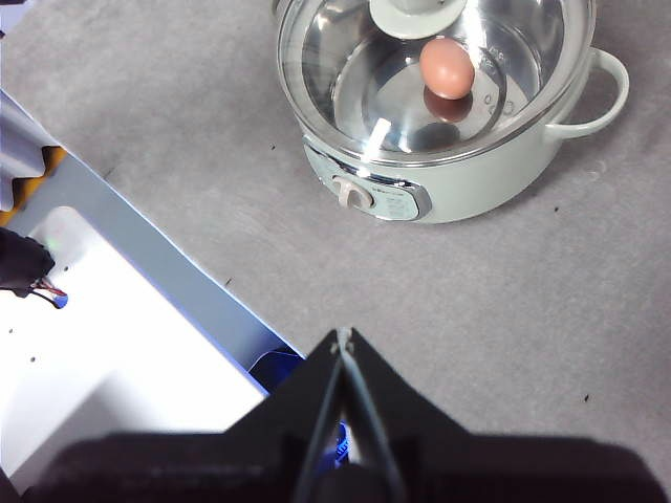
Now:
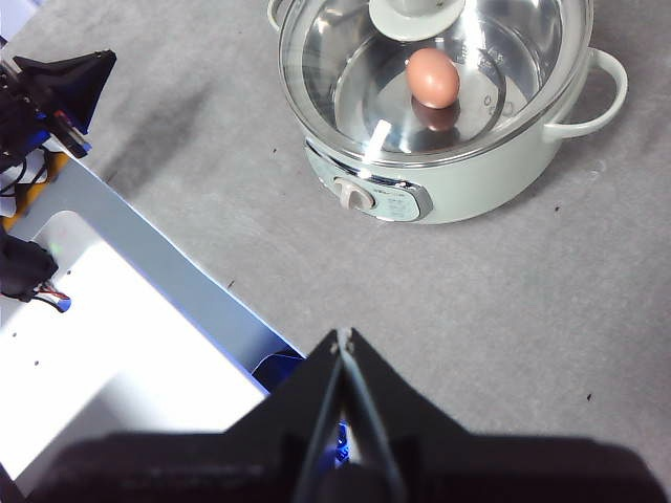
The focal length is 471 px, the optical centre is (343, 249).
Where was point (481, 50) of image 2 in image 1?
[482, 49]
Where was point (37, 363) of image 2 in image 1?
[33, 359]
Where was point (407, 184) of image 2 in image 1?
[406, 184]
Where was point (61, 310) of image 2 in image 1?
[58, 306]
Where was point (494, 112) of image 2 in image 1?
[494, 111]
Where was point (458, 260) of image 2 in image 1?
[457, 260]
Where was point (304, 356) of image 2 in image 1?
[303, 356]
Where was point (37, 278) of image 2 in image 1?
[33, 274]
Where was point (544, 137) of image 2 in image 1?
[545, 138]
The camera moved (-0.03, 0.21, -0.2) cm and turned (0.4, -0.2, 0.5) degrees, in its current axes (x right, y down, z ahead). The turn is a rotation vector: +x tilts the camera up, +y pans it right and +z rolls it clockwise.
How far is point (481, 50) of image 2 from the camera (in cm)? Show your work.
In image 1: (482, 49)
Lens distortion: small
Without the rotation = (482, 49) rotated by (-0.4, 0.2, -0.5) degrees = (482, 51)
Shift in x = 482 − 481 = 1 px, too small to triangulate
Depth by eye ≈ 46.3 cm
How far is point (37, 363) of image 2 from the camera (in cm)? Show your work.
In image 1: (33, 359)
Lens distortion: small
Without the rotation = (33, 359) rotated by (-0.4, 0.2, -0.5) degrees = (36, 365)
Shift in y = 365 − 363 = 2 px, too small to triangulate
Depth by eye ≈ 52.8 cm
